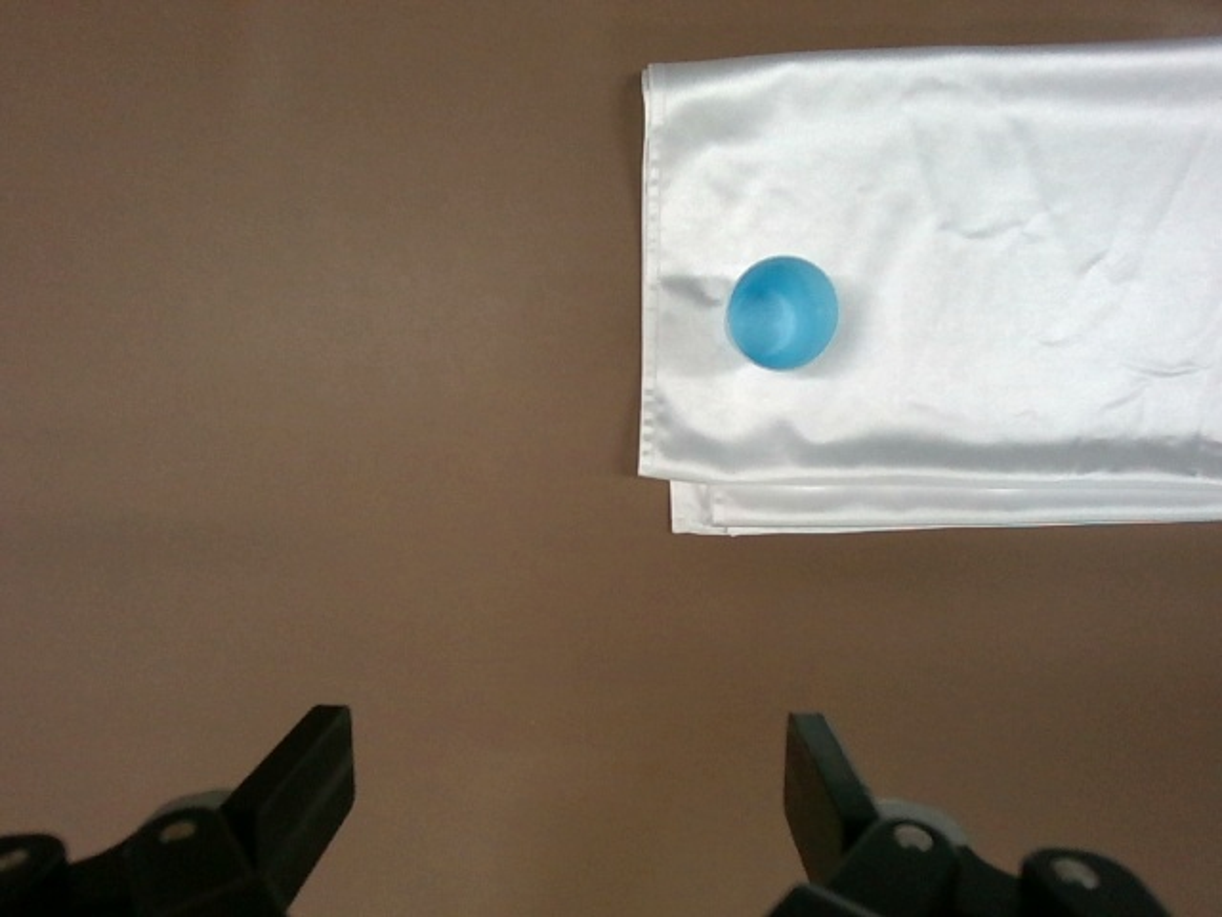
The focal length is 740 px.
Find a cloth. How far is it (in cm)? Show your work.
Position in the image: (1007, 209)
Edges: (924, 50), (938, 526)
Size in the image = √((938 - 924)² + (526 - 50)²) = 476 px
True size ≈ 35.6 cm
Distance from the camera = focal length · true size / size in the image = 740 · 35.6 / 476 = 55.3 cm
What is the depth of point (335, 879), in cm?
64.9
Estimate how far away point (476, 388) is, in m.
0.590
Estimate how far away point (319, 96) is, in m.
0.566
